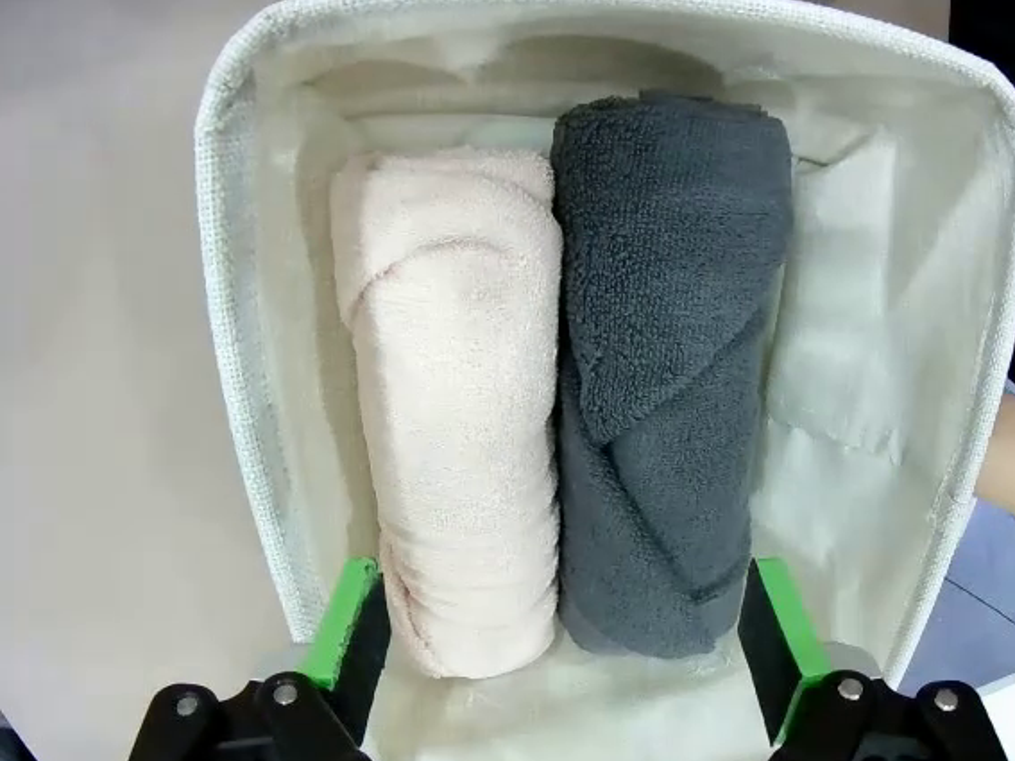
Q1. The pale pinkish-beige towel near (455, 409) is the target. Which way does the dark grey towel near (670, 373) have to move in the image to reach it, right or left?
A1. Left

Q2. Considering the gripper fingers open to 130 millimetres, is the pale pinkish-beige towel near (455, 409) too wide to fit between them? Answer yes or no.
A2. No

